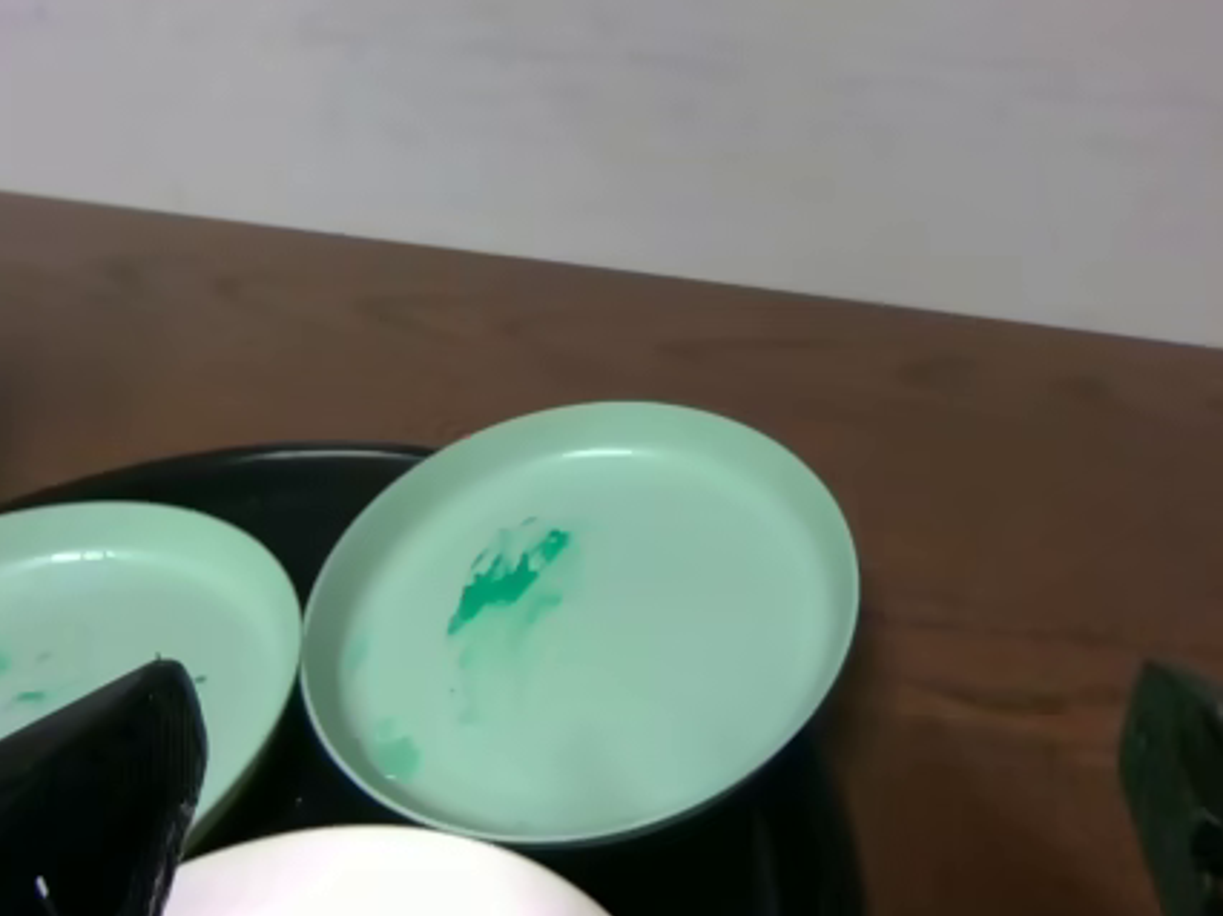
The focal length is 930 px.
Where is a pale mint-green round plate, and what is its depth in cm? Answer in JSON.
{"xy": [581, 615], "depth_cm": 32.0}
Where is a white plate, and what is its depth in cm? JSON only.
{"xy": [363, 874], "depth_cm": 23.5}
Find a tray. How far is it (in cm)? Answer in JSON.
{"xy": [753, 862], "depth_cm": 25.4}
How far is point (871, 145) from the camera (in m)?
0.518
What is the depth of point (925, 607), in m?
0.338
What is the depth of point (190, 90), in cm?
61.3
